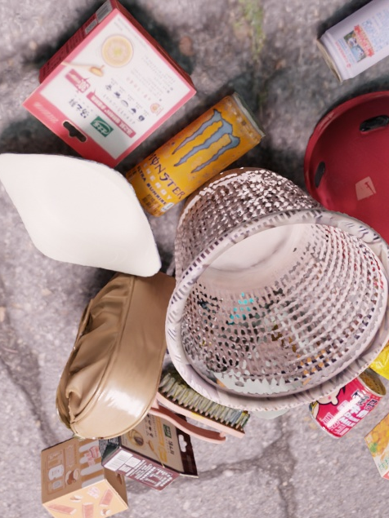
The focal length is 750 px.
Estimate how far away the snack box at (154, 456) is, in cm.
99.2
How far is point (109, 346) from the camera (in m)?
0.78
